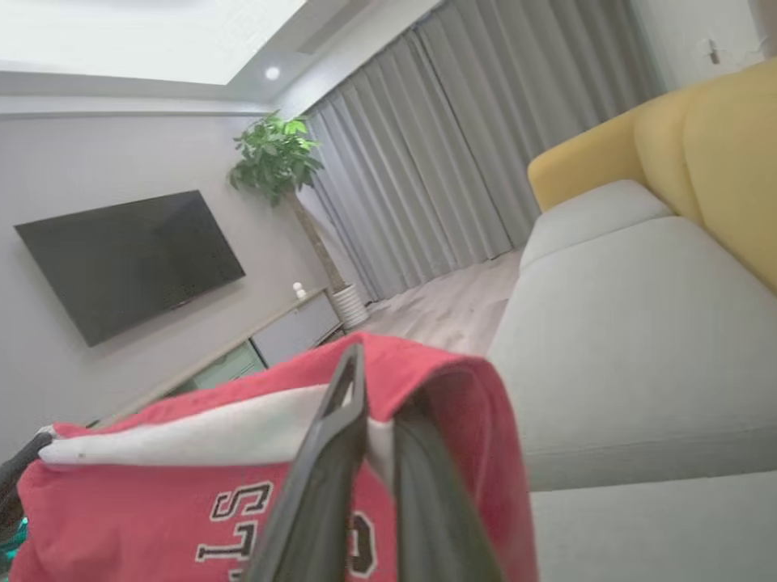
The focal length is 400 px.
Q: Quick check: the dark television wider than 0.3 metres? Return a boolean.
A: true
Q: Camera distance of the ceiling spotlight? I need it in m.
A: 3.63 metres
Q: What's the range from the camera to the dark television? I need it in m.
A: 2.42 metres
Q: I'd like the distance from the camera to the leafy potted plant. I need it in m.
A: 3.36 metres
